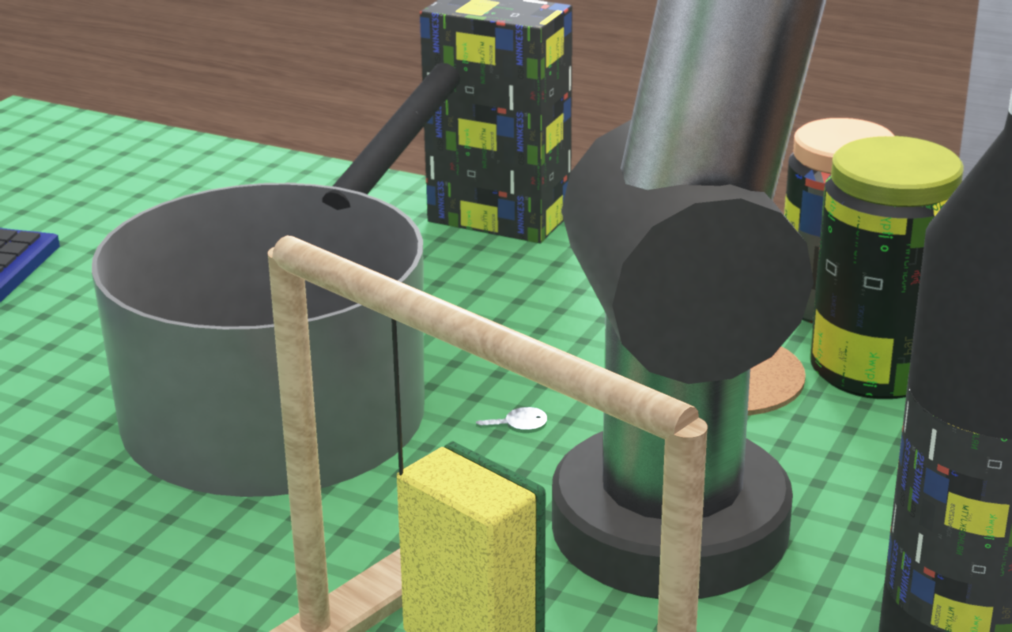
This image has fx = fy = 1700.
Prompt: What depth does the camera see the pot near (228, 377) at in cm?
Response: 96.4 cm

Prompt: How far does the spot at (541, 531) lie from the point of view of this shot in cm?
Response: 78.0 cm

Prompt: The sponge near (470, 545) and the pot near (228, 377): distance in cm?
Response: 25.6 cm

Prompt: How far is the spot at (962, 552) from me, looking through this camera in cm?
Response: 80.2 cm

